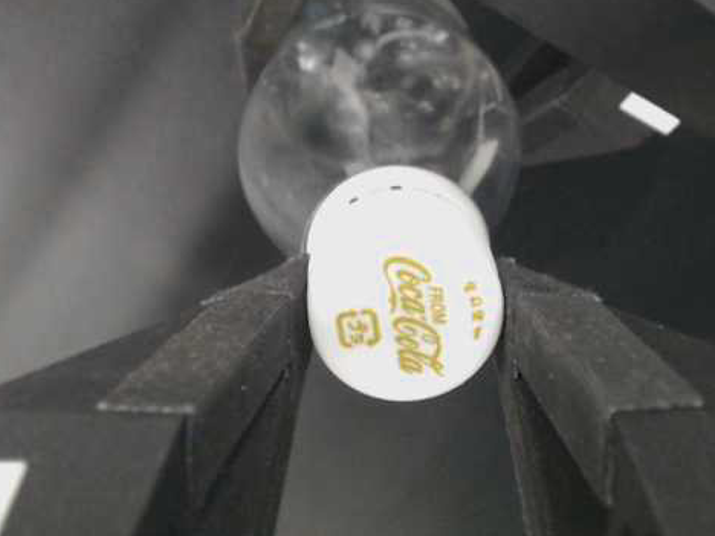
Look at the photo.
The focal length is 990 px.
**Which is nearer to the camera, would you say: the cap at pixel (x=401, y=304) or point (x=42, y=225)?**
The cap at pixel (x=401, y=304) is nearer the lens.

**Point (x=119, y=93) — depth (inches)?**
12.9 in or so.

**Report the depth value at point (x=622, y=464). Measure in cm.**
I'd say 9.1 cm.

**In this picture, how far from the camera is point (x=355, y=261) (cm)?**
About 14.0 cm from the camera.

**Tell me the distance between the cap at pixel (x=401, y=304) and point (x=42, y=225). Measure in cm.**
I get 23.4 cm.

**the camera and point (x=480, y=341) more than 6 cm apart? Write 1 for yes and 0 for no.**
1

